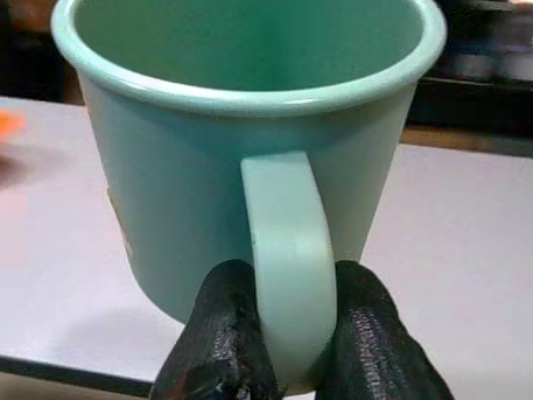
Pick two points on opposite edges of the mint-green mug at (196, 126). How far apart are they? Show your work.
Actual span ≈ 7.1 cm
Opposite edges: (80, 82), (378, 196)
Span in pixels = √((378 - 80)² + (196 - 82)²) = 319 px
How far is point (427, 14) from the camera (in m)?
0.102
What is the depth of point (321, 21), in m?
0.134
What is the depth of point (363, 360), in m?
0.064
